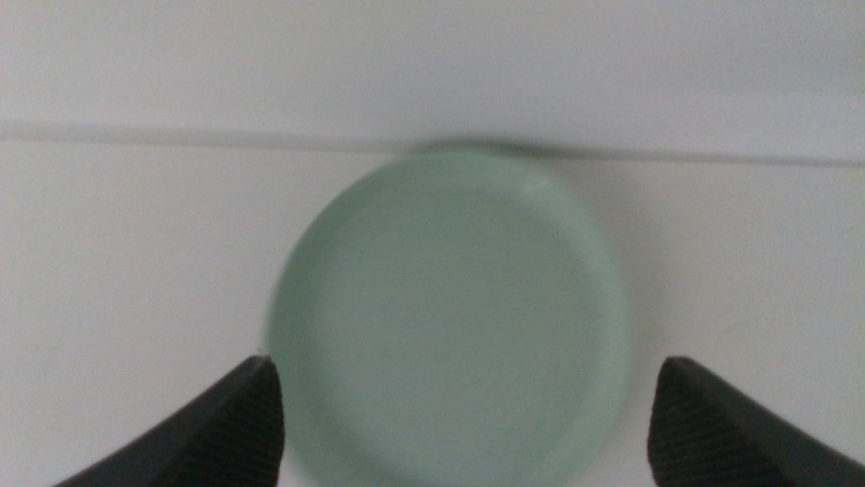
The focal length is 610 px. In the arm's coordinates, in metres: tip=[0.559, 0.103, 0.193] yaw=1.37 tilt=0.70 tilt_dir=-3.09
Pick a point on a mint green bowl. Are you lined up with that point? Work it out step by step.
Mint green bowl: at (453, 318)
Spot straight below the gripper: (525, 435)
Gap right in the picture ≈ -0.033 m
Gap up in the picture ≈ 0.057 m
Picture right, in the arm's axes = (cos(yaw), sin(yaw)) = (cos(1.37), sin(1.37)) = (0.199, 0.980)
Picture up, in the arm's axes = (-sin(yaw), cos(yaw)) = (-0.980, 0.199)
Move = gap right × picture right + gap up × picture up = -0.033 × (0.199, 0.980) + 0.057 × (-0.980, 0.199) = (-0.062, -0.021) m
New position = tip + move = (0.559, 0.103) + (-0.062, -0.021) = (0.497, 0.082) m
Distance to move = √((-0.062)² + (-0.021)²) = 0.065 m
Lined up (within 0.02 m)? 0.065 ≥ 0.02, so no
